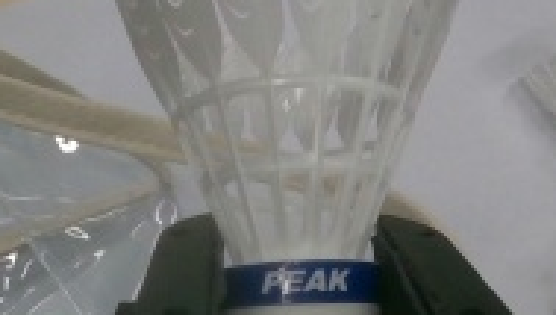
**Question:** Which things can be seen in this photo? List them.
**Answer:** Shuttlecock, dark gripper fingers, clear plastic with beige edging

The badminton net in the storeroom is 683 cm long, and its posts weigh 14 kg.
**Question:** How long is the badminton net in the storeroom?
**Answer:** The badminton net in the storeroom is 683 cm long.

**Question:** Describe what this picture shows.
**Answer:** A white shuttlecock with a blue band reading PEAK sits between two dark gripper fingers, with clear beige-edged plastic to the left.

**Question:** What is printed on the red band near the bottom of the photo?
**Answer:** The band is blue, and it says PEAK

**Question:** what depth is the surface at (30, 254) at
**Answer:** ~30.0 centimetres

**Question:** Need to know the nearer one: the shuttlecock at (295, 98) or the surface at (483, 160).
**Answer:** the shuttlecock at (295, 98)

